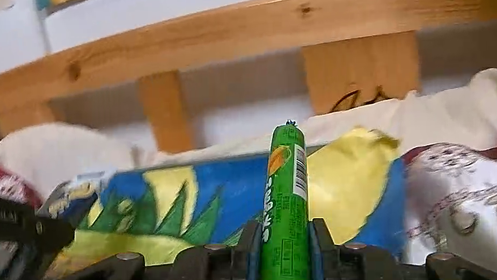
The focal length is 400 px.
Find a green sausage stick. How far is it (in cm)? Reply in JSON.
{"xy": [285, 193], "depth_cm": 14.4}
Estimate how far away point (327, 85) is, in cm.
41.5
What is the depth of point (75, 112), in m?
0.473
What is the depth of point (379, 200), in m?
0.275
